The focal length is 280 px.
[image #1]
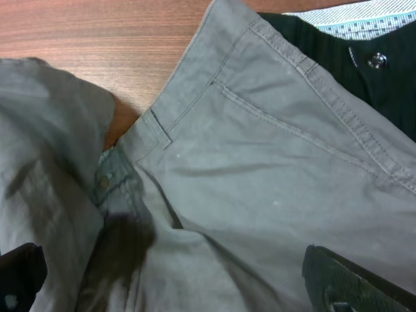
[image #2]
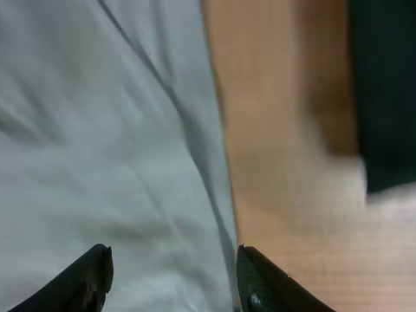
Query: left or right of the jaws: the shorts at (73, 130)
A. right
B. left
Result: B.
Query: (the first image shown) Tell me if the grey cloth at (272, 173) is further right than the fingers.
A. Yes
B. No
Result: A.
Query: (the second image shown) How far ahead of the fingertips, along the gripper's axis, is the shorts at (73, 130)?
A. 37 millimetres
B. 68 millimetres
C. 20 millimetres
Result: B.
